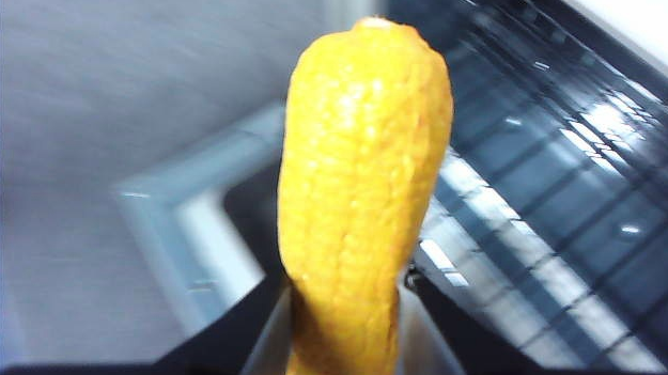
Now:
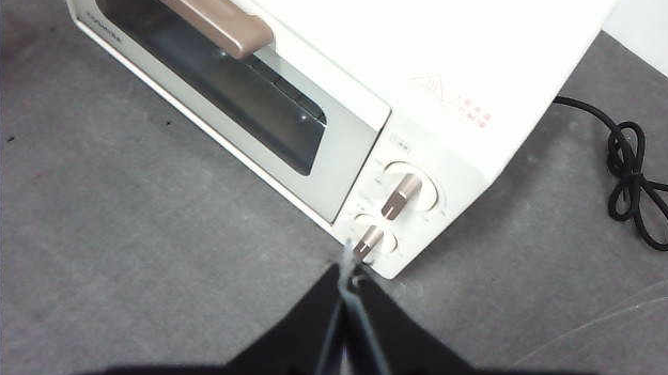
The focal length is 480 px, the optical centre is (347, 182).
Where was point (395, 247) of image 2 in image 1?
out of view
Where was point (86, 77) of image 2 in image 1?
hidden
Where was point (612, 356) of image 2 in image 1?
out of view
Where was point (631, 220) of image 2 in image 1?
out of view
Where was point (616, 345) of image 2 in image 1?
out of view
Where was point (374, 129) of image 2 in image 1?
out of view
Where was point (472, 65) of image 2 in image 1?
out of view
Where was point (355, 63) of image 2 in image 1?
out of view
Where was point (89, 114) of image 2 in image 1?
hidden
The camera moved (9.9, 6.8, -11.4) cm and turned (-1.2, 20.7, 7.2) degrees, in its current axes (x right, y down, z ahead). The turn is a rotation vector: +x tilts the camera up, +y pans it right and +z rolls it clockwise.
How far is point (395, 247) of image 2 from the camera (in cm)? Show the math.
Match in image 1: out of view, so can't triangulate
Estimated depth ≈ 34.8 cm
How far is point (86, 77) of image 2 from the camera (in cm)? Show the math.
Match in image 1: hidden, so can't triangulate
Estimated depth ≈ 44.1 cm
